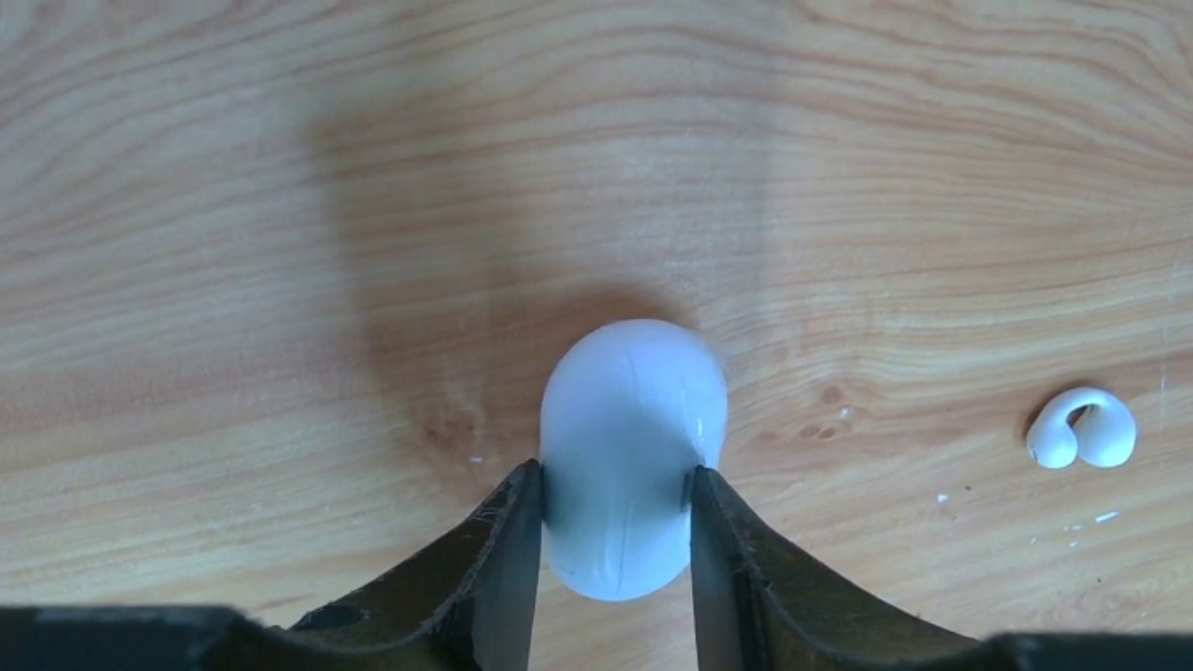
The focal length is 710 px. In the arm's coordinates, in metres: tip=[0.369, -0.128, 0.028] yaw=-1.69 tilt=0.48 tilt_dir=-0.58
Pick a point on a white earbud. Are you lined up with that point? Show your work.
White earbud: pixel (1093, 441)
Where the gripper would land: (616, 482)
Offset right in the image ≈ 0.139 m
Offset up in the image ≈ -0.013 m (measured parallel to the ground, though from here the point appears above the landing spot)
Image right, in the arm's axes = (cos(yaw), sin(yaw)) = (cos(-1.69), sin(-1.69)) = (-0.119, -0.993)
Image up, in the arm's axes = (-sin(yaw), cos(yaw)) = (0.993, -0.119)
Move = offset right × image right + offset up × image up = 0.139 × (-0.119, -0.993) + (-0.013) × (0.993, -0.119) = (-0.029, -0.136) m
New position = tip + move = (0.369, -0.128) + (-0.029, -0.136) = (0.340, -0.264) m
Distance to move = √((-0.029)² + (-0.136)²) = 0.139 m
Lined up (within 0.02 m)? 0.139 ≥ 0.02, so no
